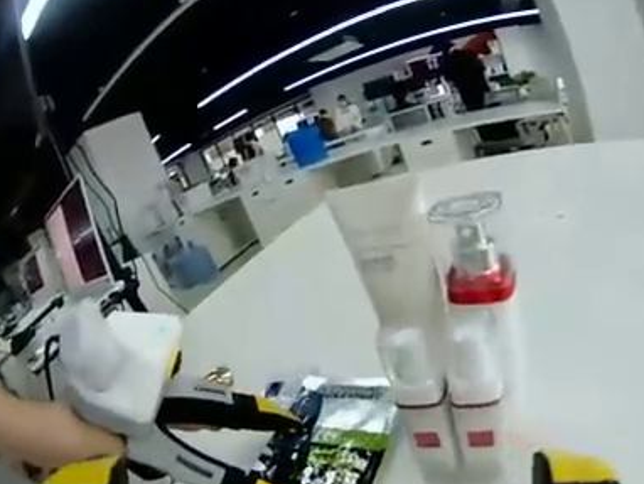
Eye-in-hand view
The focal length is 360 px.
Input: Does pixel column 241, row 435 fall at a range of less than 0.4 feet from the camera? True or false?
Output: false
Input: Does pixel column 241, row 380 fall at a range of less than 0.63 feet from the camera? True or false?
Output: false
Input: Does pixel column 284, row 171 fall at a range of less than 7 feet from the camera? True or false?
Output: false
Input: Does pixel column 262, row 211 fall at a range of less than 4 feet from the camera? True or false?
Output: false
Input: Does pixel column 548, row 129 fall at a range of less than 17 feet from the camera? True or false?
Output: true
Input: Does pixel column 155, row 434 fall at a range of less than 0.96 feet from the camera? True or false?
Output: true
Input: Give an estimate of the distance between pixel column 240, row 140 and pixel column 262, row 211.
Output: ~9.0 feet
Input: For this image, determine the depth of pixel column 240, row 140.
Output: ~17.7 feet
